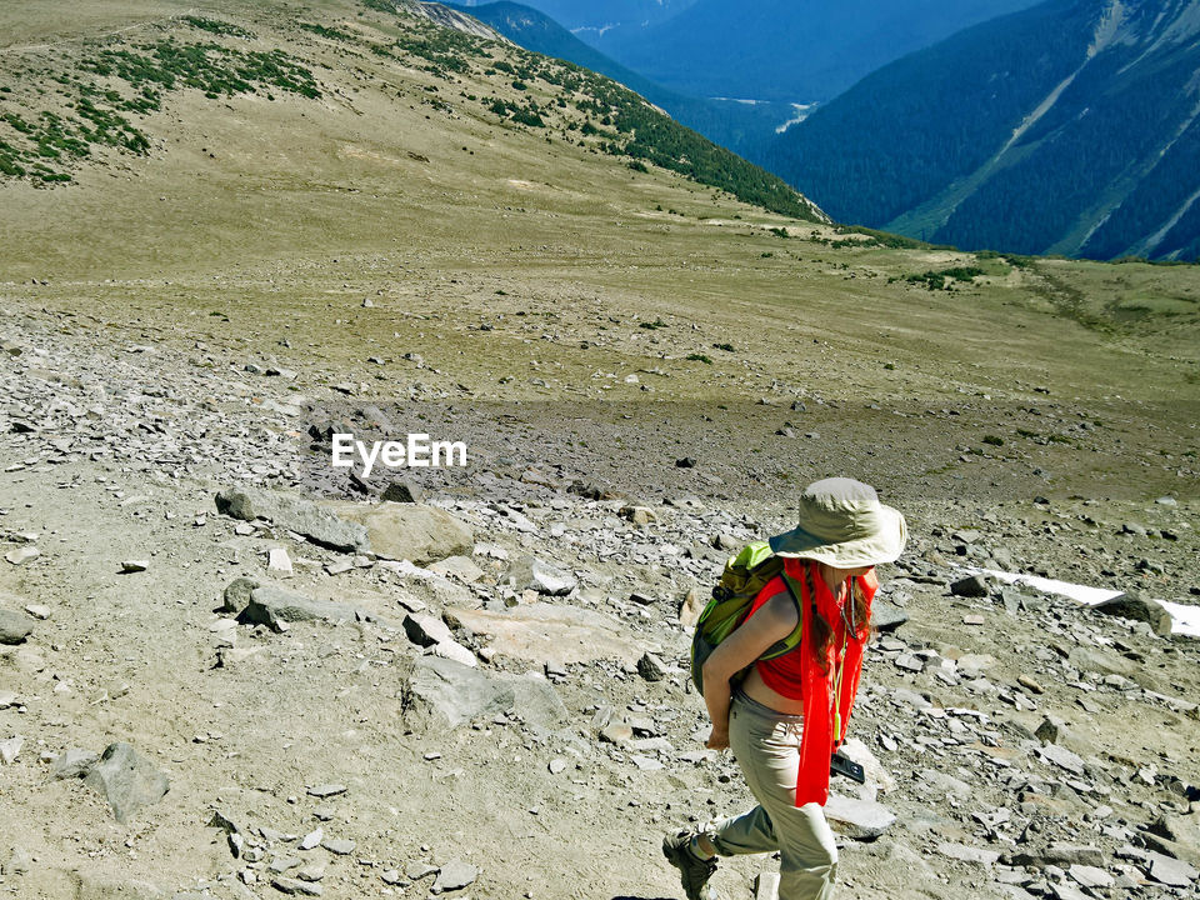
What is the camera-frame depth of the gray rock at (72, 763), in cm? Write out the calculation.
Edges: (52, 763), (97, 761)
Actual size parallel to the image plane ≈ 28.3 cm
Size in the image = √((97 − 52)² + (763 − 761)²) = 45 px
Focal length ≈ 880 px
Depth = focal length × actual size / size in the image = 880 × 28.3 / 45 = 553.4 cm
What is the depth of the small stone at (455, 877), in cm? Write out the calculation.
Edges: (455, 858), (441, 891)
Actual size parallel to the image plane ≈ 21.5 cm
Size in the image = √((455 − 441)² + (891 − 858)²) = 36 px
Depth = focal length × actual size / size in the image = 880 × 21.5 / 36 = 525.6 cm
